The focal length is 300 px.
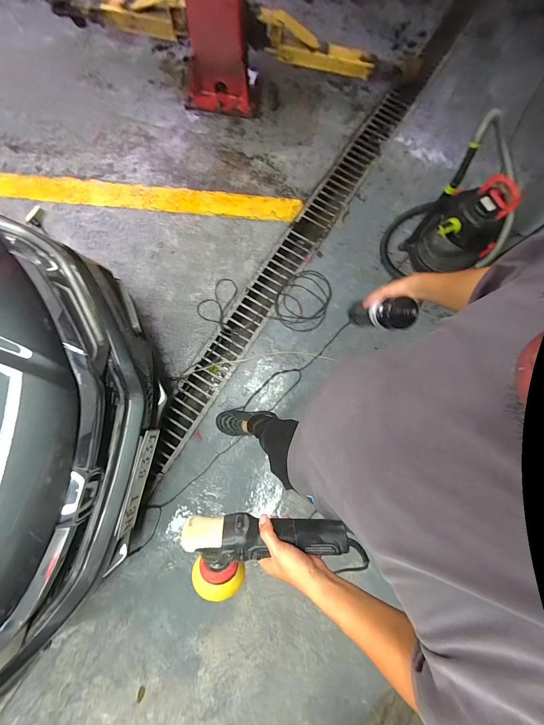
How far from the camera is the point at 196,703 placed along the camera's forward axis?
1331 millimetres

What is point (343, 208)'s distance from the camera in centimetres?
175.2

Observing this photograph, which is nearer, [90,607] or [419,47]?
[90,607]

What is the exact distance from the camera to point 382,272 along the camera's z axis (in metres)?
1.646

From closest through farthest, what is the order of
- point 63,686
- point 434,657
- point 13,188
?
point 434,657
point 63,686
point 13,188

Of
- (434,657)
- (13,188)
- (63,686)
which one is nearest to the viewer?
(434,657)

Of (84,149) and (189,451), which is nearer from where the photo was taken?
(189,451)

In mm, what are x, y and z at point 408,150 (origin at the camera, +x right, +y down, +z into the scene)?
(796, -1244, 1779)

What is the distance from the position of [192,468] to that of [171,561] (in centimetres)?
42.9

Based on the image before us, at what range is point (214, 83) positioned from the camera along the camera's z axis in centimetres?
180.7

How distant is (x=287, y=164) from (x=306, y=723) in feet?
9.117

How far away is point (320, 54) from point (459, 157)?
0.989 meters

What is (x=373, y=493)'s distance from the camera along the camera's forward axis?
324 millimetres

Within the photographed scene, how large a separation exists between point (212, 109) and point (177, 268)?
1054mm

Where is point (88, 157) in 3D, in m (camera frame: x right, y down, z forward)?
(-1.119, -1.246, 1.851)

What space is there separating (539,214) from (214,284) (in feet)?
5.097

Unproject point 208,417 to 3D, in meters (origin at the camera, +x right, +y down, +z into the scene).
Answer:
(-0.330, 0.285, 1.569)

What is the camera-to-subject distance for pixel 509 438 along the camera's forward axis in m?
0.216

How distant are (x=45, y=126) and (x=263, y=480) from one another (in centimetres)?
252.2

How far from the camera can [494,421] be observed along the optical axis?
9.18 inches

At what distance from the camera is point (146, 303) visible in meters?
1.653

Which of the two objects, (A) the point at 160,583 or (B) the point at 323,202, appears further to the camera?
(B) the point at 323,202

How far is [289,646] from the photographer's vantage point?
4.532ft
